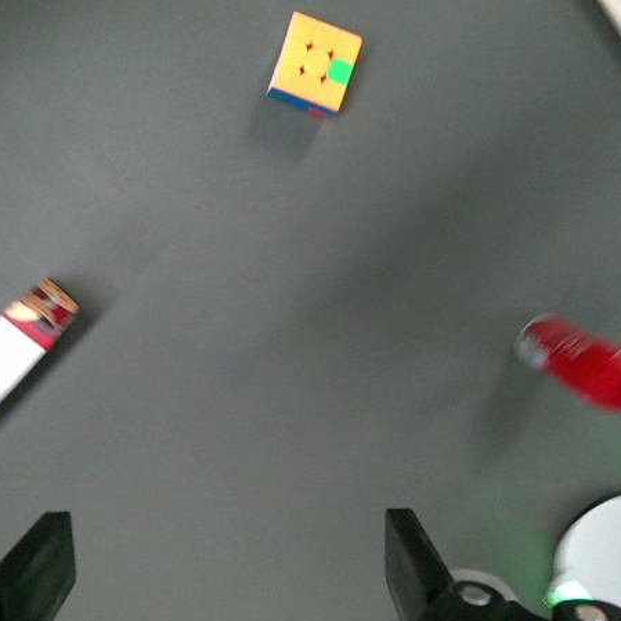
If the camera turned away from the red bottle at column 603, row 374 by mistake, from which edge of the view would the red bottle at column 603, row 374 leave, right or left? right
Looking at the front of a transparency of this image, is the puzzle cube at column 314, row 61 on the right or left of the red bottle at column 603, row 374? left
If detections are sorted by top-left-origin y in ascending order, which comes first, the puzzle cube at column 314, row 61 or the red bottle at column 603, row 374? the puzzle cube
